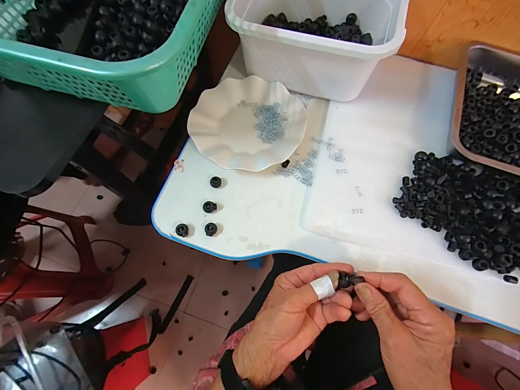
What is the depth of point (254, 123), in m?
0.393
